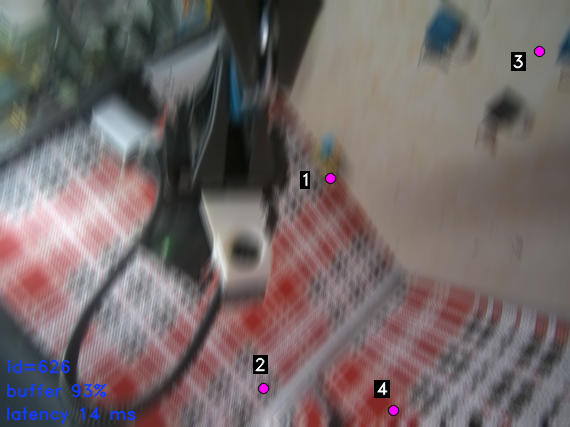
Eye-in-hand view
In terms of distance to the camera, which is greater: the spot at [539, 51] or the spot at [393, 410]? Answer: The spot at [393, 410]
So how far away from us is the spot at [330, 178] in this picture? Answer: Around 28.4 inches
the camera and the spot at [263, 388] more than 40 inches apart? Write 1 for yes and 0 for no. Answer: 0
